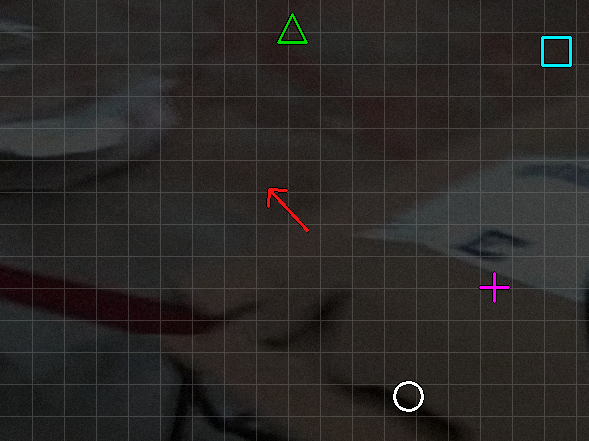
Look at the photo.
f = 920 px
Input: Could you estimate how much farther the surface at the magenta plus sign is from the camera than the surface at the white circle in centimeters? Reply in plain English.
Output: 4.5 cm.
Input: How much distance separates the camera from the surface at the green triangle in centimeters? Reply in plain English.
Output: The surface at the green triangle sits about 60.0 cm away.
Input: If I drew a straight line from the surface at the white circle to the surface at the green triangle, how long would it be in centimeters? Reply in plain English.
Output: Roughly 38.6 cm in a straight line.
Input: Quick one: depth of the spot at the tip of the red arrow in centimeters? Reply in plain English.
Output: About 39.1 cm.
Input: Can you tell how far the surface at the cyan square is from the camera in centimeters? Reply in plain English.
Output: Roughly 53.7 cm.
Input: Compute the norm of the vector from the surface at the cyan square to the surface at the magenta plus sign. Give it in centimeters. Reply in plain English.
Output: That's roughly 27.4 cm.
